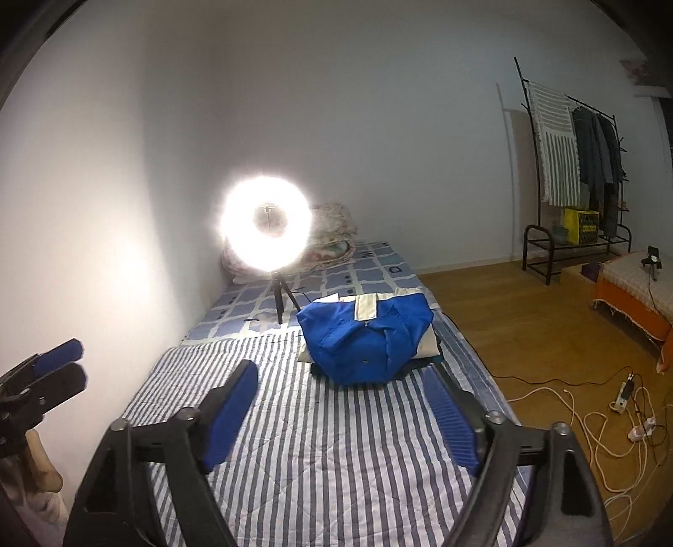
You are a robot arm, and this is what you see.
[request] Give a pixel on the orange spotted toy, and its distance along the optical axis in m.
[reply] I don't see an orange spotted toy.
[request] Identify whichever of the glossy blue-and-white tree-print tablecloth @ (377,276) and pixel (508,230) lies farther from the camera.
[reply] I'd need a view that shows the glossy blue-and-white tree-print tablecloth, and this one doesn't.
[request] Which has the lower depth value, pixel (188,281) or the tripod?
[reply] The tripod is nearer.
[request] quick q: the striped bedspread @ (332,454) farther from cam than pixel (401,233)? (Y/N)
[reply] N
